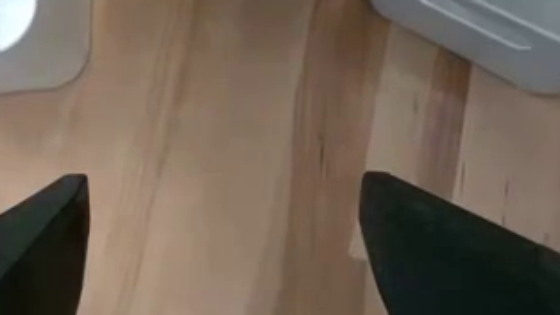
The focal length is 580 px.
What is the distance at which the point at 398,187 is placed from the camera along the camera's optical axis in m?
0.103

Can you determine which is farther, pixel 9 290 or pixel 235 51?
pixel 235 51

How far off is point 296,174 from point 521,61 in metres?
0.122

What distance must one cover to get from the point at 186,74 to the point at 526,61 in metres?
0.178

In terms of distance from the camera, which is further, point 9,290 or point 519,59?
point 519,59

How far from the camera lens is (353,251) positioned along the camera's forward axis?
0.315 m

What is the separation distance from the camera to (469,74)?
12.76 inches

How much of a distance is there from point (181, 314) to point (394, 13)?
19.9 centimetres

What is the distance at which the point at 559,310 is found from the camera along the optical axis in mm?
67

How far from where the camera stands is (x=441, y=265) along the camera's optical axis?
86 millimetres

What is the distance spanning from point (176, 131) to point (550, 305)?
286mm

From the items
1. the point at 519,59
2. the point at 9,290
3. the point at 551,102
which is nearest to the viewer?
the point at 9,290

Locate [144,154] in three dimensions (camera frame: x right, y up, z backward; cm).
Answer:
(-8.1, 0.1, -33.8)

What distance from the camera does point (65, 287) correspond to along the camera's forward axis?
0.085 m

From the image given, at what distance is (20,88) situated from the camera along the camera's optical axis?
0.345 m

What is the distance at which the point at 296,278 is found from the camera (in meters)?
0.317

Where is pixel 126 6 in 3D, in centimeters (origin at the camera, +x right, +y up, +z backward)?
(-9.9, 9.7, -35.7)

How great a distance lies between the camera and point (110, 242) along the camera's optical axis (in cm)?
33.1

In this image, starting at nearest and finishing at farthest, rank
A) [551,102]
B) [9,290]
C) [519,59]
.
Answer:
[9,290]
[519,59]
[551,102]

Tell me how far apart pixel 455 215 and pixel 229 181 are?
0.800 ft

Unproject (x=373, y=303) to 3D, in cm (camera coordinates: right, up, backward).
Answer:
(4.4, -7.2, -31.0)

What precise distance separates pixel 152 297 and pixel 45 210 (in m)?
0.252
